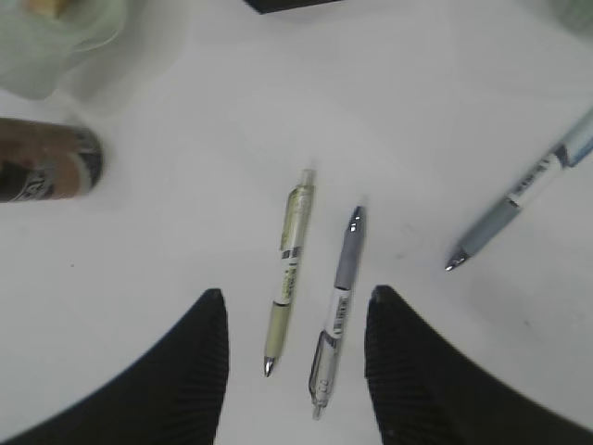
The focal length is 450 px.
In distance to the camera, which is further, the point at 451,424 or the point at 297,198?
the point at 297,198

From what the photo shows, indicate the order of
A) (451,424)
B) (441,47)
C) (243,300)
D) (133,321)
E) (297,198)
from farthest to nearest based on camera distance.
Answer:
1. (133,321)
2. (243,300)
3. (297,198)
4. (441,47)
5. (451,424)

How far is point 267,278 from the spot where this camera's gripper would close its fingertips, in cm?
21.2

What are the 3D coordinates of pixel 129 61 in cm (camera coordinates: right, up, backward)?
(-13.3, 11.3, -36.0)

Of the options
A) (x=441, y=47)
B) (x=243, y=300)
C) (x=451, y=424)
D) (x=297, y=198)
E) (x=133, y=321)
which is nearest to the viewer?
(x=451, y=424)

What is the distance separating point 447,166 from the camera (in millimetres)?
285

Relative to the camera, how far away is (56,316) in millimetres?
402

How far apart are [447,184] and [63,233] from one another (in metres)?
0.316

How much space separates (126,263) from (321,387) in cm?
18.4

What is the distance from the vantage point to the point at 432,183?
0.288m

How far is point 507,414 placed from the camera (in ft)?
0.214

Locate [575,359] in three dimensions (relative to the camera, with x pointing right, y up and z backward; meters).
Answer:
(0.163, -0.090, -0.268)

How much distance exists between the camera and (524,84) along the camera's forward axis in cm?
26.8

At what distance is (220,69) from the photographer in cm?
33.4

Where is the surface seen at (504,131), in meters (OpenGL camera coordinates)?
(0.123, 0.044, -0.273)

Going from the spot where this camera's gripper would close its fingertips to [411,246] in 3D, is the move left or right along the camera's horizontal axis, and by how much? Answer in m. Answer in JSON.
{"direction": "right", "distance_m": 0.075}

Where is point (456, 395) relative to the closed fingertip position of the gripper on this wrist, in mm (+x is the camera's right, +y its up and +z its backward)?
(26, -4, 50)

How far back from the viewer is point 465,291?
0.937 ft

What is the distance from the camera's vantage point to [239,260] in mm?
337

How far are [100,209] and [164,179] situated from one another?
0.067m

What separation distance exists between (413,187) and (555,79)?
0.327 feet

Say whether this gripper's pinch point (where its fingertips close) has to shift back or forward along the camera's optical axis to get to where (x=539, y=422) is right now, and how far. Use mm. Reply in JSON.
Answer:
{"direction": "back", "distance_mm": 58}

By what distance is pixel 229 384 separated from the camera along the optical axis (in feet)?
1.143

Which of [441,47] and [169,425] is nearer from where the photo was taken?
[169,425]

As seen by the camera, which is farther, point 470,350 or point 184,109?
point 184,109

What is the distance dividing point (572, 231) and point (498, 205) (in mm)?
43

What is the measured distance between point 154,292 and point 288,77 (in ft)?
0.652
